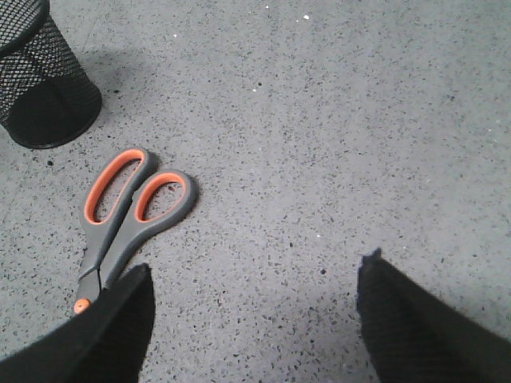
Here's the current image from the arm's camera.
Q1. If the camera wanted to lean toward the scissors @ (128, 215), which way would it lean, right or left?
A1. Left.

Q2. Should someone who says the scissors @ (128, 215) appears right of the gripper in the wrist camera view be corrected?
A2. Yes.

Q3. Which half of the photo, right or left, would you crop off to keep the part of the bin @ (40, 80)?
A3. Right.

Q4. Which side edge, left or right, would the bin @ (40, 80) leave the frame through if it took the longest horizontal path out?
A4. Right.

